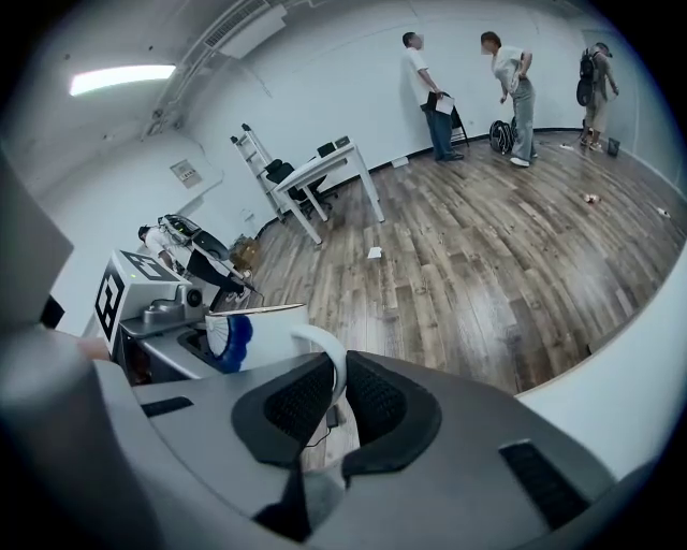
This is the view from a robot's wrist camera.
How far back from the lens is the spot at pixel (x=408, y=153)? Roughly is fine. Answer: 231 centimetres
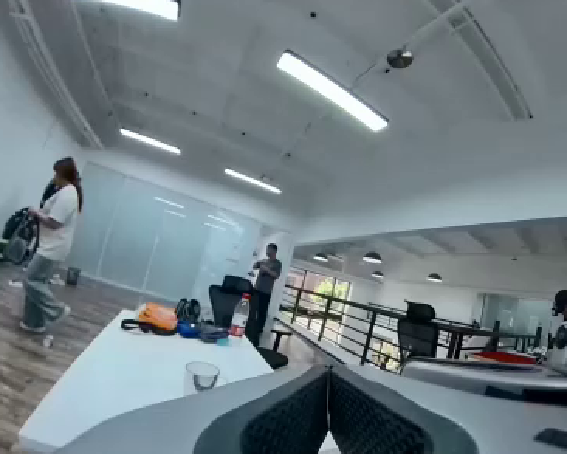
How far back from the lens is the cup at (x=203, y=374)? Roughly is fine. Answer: 48 centimetres
